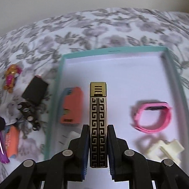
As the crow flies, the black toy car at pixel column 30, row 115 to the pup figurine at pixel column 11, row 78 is 6 inches.
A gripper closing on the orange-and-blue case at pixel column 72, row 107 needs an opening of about 2 inches.
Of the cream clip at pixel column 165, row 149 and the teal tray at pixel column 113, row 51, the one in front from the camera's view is the cream clip.
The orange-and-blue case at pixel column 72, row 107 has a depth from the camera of 8 inches.
